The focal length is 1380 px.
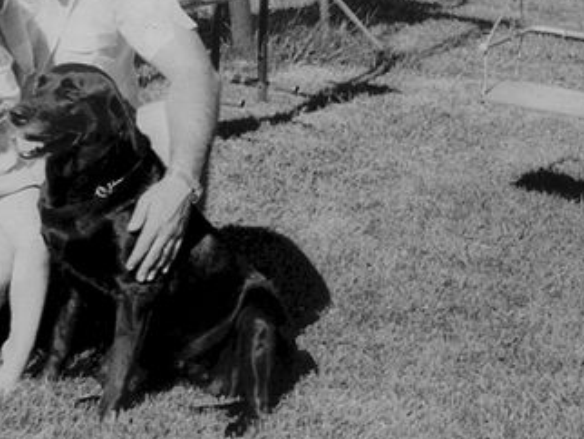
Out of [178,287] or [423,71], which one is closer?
[178,287]

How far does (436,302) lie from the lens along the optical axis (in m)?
4.82

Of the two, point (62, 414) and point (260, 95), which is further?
point (260, 95)

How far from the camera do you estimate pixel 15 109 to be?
10.7ft

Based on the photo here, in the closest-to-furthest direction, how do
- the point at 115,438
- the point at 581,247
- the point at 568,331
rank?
the point at 115,438
the point at 568,331
the point at 581,247

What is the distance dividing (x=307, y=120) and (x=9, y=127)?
3.38 meters

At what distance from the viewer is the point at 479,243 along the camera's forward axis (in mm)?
5496

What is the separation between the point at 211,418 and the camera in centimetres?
381

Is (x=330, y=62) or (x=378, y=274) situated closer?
(x=378, y=274)

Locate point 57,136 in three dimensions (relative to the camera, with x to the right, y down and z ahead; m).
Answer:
(-0.56, -0.20, 3.27)

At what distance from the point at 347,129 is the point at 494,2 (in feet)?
11.9

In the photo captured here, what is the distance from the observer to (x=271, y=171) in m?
6.11

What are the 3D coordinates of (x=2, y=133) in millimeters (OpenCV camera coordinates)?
(-805, -239, 3806)

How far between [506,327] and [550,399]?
55cm

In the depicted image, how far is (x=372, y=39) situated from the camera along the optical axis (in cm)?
780

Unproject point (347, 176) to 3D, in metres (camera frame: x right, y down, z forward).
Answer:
(0.25, -0.19, 6.15)

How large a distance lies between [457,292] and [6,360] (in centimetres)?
180

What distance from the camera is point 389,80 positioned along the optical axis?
310 inches

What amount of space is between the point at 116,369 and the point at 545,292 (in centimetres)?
197

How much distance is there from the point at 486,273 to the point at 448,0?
17.1 feet

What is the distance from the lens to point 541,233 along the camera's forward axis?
5.63 metres

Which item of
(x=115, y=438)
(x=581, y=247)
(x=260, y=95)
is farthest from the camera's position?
(x=260, y=95)

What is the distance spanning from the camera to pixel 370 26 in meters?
9.16
